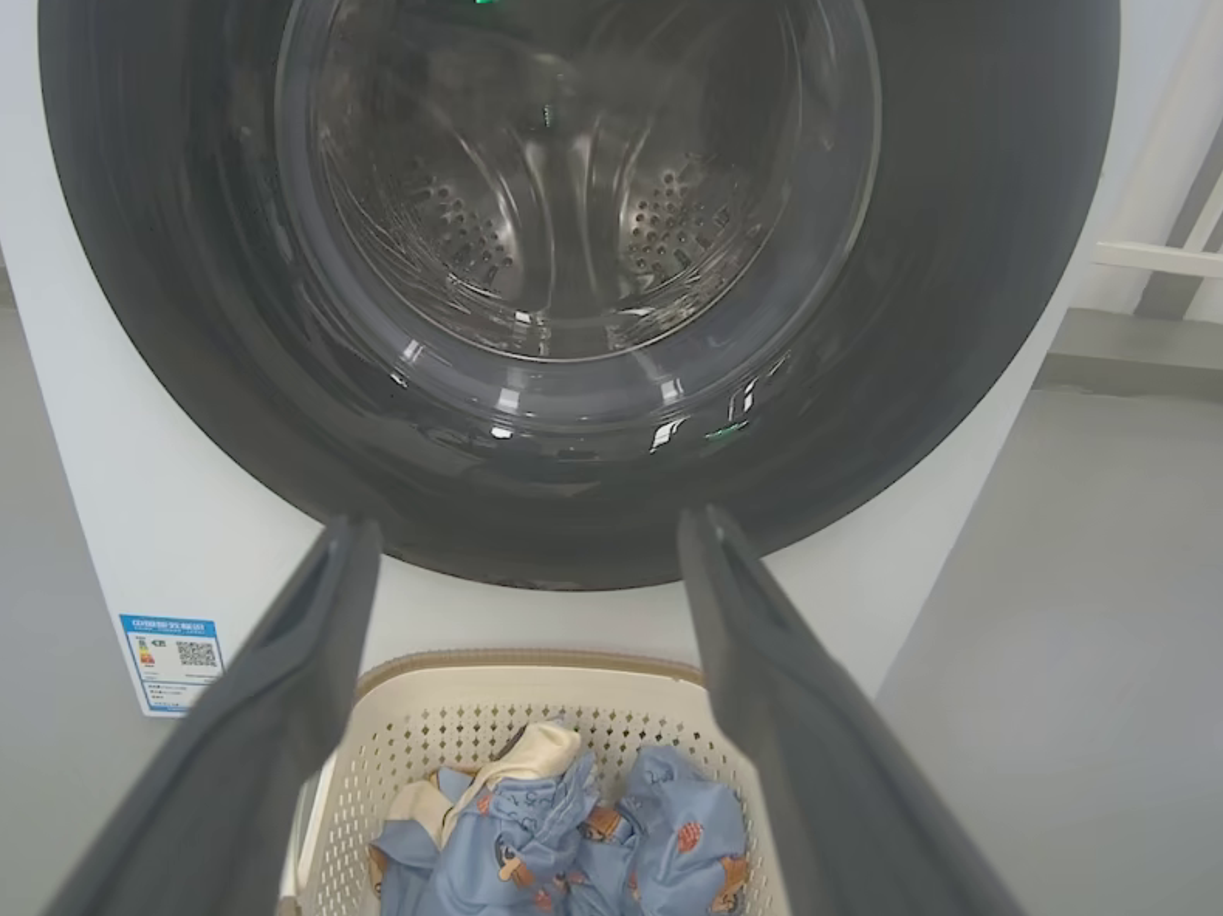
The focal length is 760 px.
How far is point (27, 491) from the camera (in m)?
0.792
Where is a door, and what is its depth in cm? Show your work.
Location: (180, 211)
Edge pixels: (70, 222), (1081, 222)
Size in the image = 1081 − 70 = 1011 px
Actual size ≈ 46.2 cm
Distance = focal length × actual size / size in the image = 760 × 46.2 / 1011 = 34.7 cm
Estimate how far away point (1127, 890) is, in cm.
53.2
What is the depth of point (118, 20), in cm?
31.1
